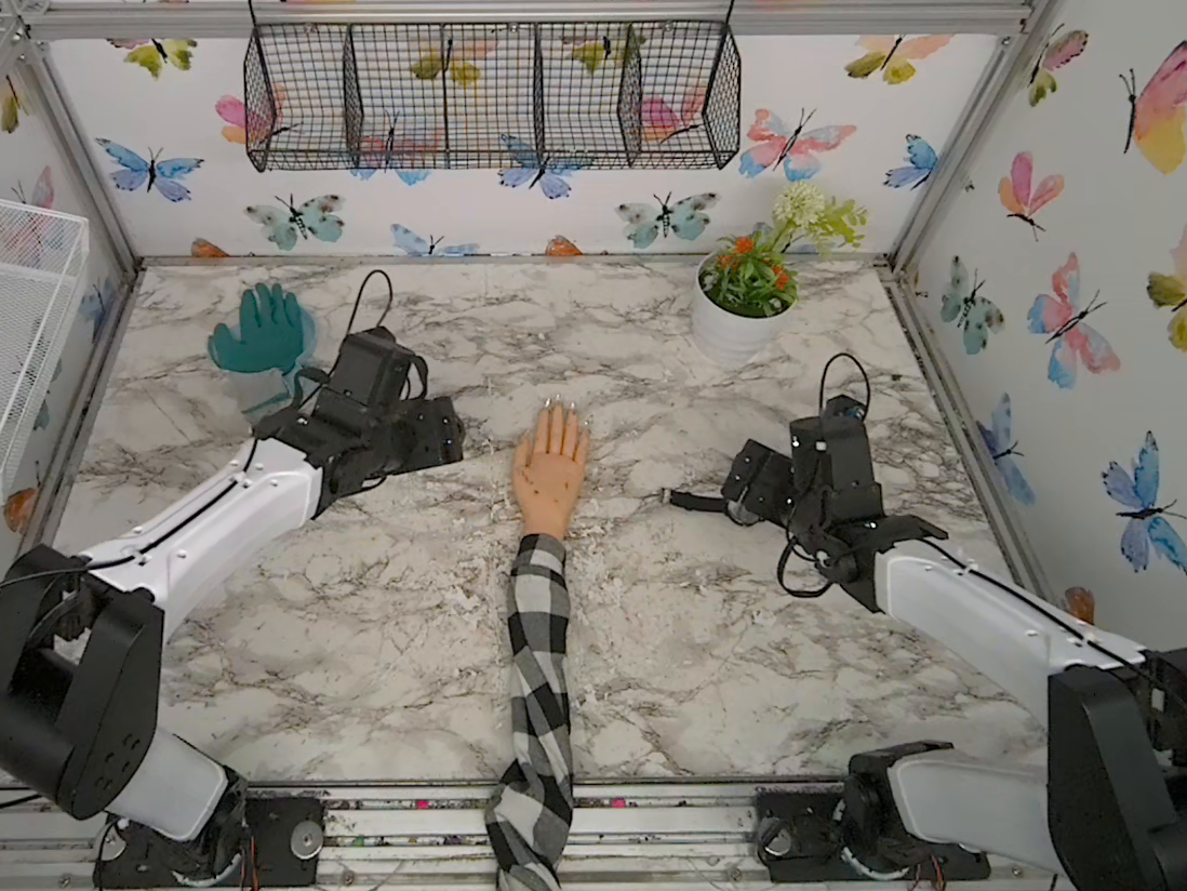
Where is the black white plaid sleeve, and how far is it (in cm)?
(539, 778), 74.5 cm
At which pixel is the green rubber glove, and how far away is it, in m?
(275, 332), 1.139 m
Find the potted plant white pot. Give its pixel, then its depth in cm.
(747, 284), 99.8 cm
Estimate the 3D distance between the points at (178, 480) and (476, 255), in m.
0.55
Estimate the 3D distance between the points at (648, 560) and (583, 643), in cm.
12.6
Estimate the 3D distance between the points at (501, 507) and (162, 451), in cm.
43.1
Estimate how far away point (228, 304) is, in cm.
118.3
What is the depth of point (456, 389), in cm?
108.3
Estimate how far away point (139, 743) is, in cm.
46.9
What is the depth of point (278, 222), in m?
1.22
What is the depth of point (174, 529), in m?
0.51
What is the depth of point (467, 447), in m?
1.03
